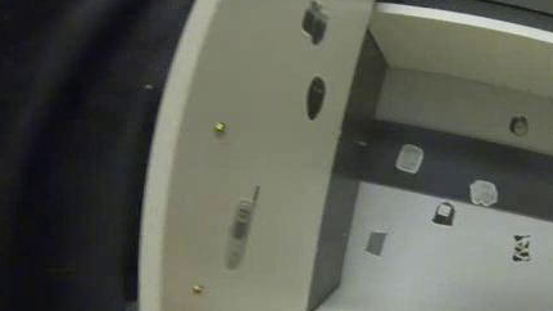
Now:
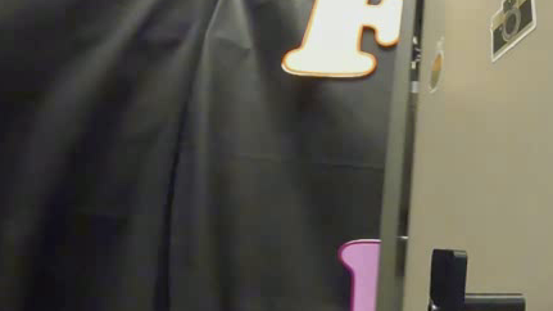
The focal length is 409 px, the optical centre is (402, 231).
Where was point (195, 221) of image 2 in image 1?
hidden
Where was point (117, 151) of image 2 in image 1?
[124, 56]
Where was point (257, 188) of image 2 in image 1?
hidden
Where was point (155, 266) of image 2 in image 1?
[146, 157]
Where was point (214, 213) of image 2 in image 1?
hidden
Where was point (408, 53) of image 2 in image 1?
out of view
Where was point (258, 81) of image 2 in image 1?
hidden
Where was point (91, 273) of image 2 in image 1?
[88, 157]
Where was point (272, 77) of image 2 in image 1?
out of view
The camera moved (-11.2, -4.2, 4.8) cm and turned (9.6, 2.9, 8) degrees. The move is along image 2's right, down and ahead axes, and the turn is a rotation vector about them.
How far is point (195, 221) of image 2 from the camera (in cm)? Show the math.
Same point in image 1: hidden, so can't triangulate
Depth by eye ≈ 62.6 cm
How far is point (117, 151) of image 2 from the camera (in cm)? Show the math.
Same point in image 1: (124, 56)
Lens distortion: too large to triangulate
Depth by eye ≈ 46.9 cm
